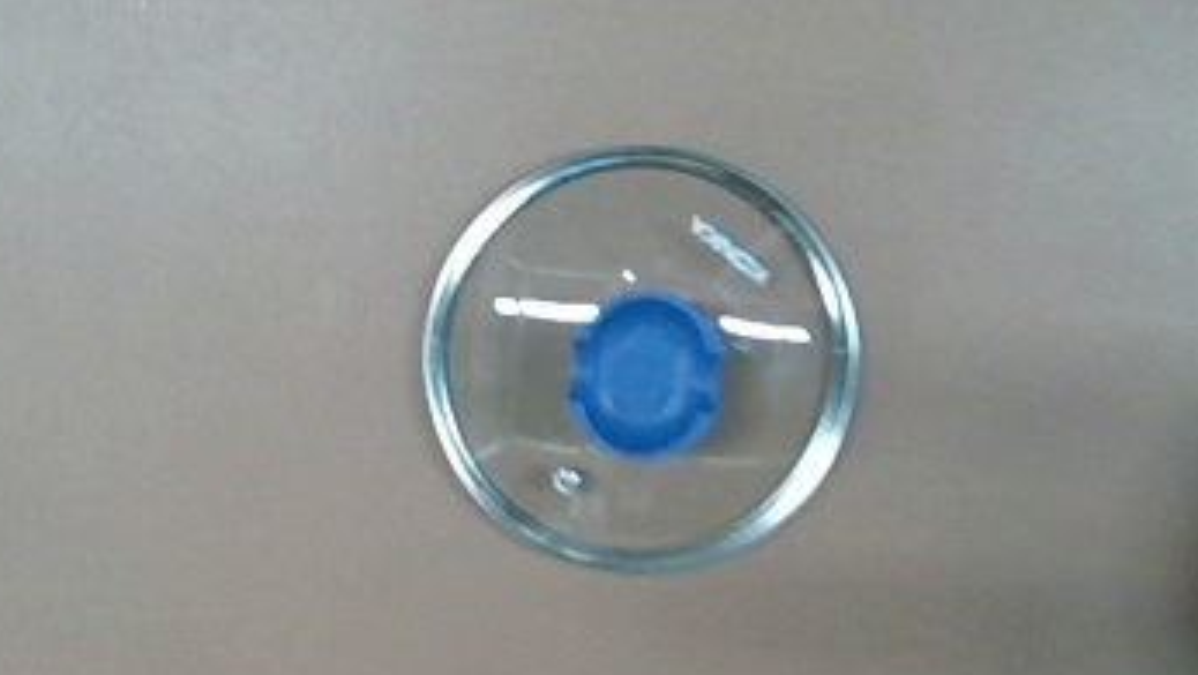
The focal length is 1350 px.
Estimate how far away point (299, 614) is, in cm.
57.4
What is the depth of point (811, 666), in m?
0.567
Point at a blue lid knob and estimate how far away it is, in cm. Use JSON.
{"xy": [652, 351], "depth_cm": 49.4}
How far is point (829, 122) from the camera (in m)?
0.527
